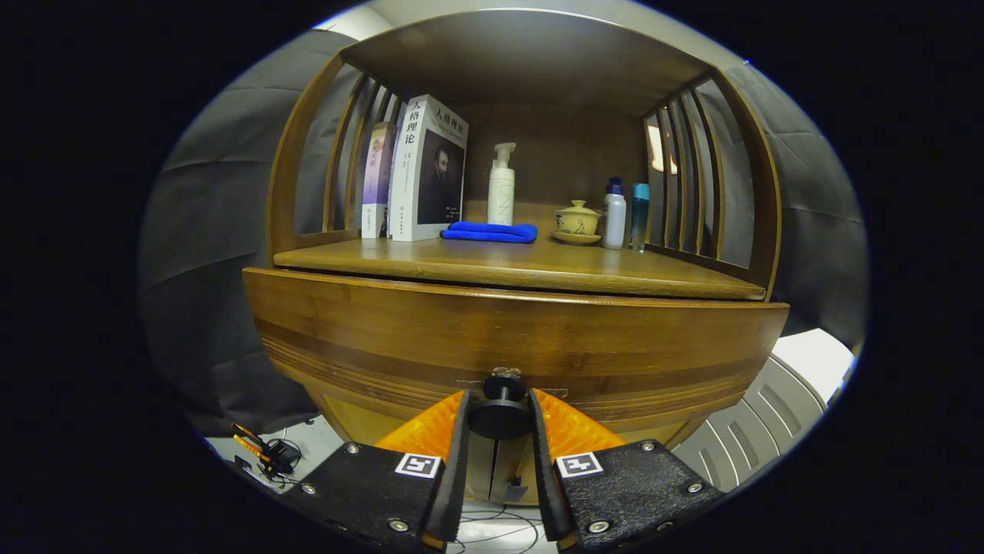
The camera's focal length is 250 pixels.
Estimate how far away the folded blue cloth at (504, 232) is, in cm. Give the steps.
Physical size ≈ 14.0 cm
Edges: (444, 230), (537, 234)
Size in the image = √((537 − 444)² + (234 − 230)²) = 93 px
Depth = focal length × physical size ÷ size in the image = 250 × 14.0 ÷ 93 = 37.6 cm
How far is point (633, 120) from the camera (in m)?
0.392
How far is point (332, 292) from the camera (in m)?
0.152
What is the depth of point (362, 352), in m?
0.159
